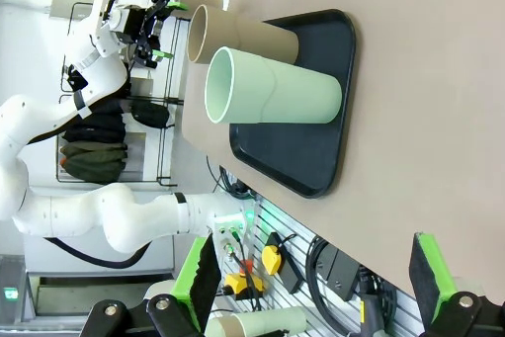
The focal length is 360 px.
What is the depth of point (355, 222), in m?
0.436
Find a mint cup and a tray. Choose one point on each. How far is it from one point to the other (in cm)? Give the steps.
Mint cup: pixel (251, 88), depth ~ 37.7 cm
Tray: pixel (295, 154), depth ~ 54.8 cm
Difference across the image ~ 8.8 cm
Depth difference = 54.8 - 37.7 = 17.1 cm
Distance = sqrt(difference across the image**2 + depth difference**2) = sqrt(8.8**2 + 17.1**2) = 19.2 cm
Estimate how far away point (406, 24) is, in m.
0.379
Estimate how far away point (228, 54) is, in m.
0.405
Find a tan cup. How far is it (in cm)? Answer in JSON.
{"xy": [214, 28], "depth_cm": 45.9}
